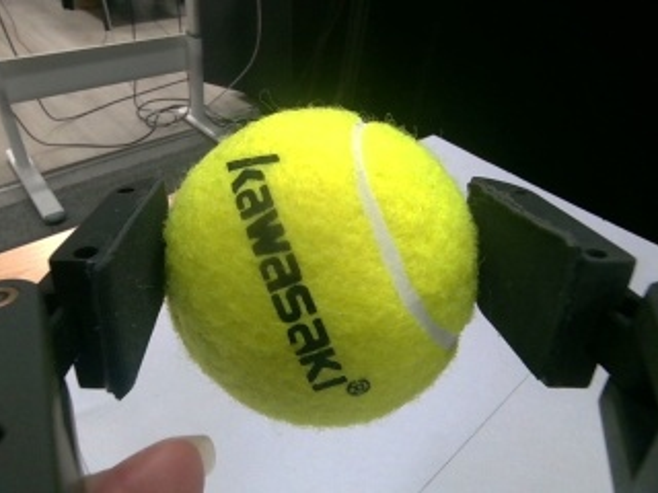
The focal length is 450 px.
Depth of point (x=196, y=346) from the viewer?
9 centimetres
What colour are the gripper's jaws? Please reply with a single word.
Black
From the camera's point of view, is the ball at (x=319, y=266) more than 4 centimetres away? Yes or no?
yes
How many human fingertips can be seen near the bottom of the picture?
Just one
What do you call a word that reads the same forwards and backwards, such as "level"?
A palindrome
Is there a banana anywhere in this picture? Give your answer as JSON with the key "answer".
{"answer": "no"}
